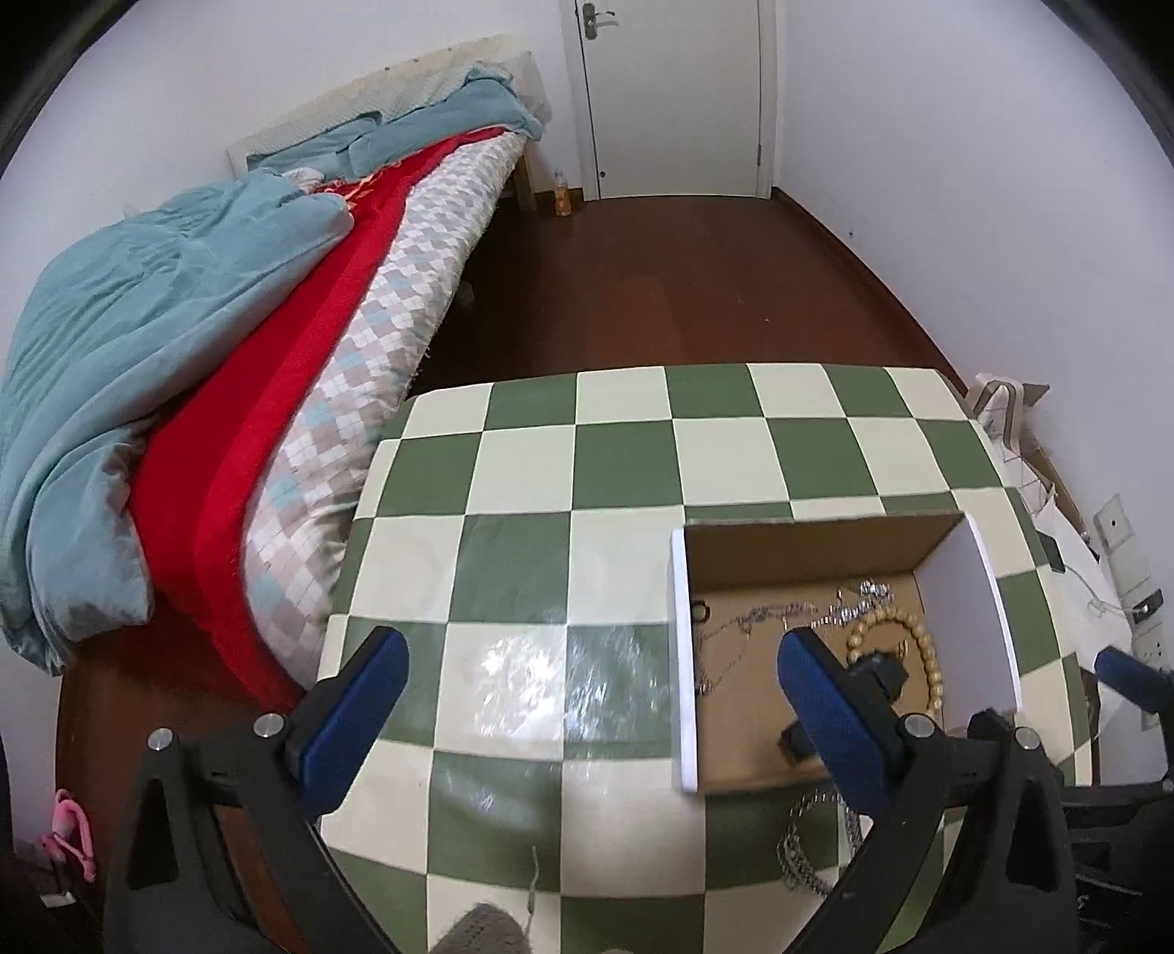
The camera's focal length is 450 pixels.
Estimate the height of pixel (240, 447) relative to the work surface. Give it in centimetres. about 5.1 centimetres
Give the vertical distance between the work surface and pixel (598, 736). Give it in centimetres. about 0.0 centimetres
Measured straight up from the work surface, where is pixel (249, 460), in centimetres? about 4.7 centimetres
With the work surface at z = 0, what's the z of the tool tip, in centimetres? about 12.7 centimetres
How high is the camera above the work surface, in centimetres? about 25.3 centimetres
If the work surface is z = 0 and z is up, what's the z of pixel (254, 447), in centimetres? about 4.7 centimetres
